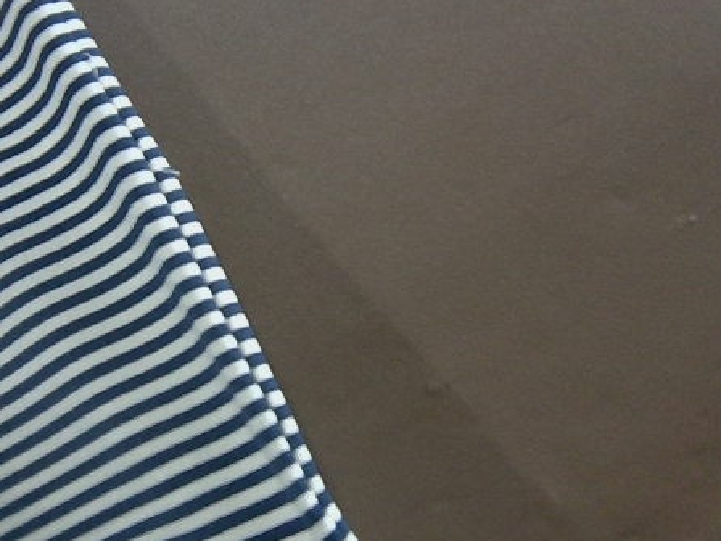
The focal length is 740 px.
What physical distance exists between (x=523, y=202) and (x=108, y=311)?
105mm

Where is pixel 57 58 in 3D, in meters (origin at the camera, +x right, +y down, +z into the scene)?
(-0.076, -0.053, 0.181)

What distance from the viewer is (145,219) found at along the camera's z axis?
0.174m

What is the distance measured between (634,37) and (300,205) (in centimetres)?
9.5

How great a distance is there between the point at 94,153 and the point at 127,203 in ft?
0.052

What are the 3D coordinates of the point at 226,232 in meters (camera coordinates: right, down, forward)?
(-0.035, -0.010, 0.192)

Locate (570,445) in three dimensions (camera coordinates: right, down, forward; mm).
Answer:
(51, 42, 183)

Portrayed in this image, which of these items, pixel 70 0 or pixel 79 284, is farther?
pixel 70 0

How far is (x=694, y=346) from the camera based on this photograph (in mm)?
184

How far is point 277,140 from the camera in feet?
0.634

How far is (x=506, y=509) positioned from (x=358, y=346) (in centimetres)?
5.3

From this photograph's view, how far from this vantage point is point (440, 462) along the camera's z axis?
0.603 feet

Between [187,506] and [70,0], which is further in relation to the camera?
[70,0]

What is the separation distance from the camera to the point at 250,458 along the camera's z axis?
164mm

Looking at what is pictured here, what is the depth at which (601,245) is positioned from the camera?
0.187 metres

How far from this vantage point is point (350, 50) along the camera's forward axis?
0.638 ft

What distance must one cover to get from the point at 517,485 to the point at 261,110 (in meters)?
0.114

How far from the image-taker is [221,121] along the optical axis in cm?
19.4

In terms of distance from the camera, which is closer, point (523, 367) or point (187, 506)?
point (187, 506)

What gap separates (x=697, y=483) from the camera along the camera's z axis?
0.596 feet

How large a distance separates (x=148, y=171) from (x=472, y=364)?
91mm
